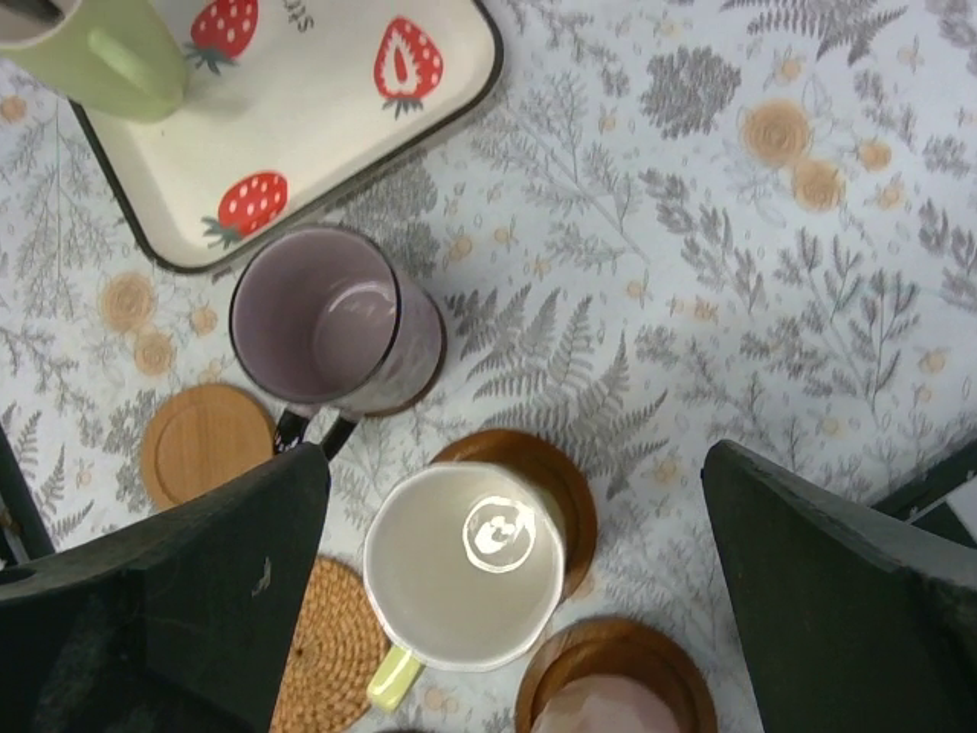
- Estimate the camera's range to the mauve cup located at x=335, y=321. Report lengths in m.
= 0.408
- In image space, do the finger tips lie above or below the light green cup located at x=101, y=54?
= Below.
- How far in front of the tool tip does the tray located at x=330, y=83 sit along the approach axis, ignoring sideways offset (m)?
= 0.343
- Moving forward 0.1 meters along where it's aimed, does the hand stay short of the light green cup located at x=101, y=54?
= Yes.
